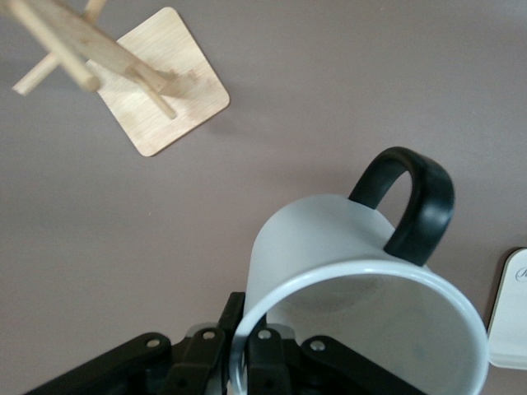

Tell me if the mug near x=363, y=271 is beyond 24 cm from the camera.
no
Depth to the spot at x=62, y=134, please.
48.5 cm
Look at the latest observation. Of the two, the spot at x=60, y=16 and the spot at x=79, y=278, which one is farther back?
the spot at x=79, y=278
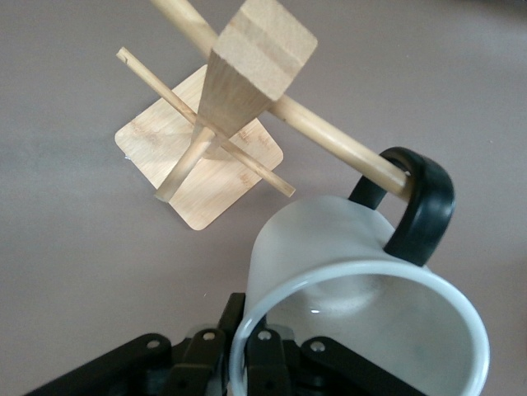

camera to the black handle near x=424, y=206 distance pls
10.8 cm
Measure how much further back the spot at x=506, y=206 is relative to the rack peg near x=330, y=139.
43.2 cm
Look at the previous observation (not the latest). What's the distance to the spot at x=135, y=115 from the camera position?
47.4 cm
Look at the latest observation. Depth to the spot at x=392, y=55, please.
48.8 cm
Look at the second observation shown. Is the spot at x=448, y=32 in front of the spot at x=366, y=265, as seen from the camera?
no
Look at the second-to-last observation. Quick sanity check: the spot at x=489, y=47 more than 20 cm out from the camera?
yes
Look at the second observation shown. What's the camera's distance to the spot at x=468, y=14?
52.0 cm
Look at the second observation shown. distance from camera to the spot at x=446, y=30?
51.1 cm
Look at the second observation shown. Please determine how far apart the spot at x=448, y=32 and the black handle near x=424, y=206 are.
54.6 cm
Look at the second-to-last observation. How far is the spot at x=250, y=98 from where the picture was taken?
48.3 cm
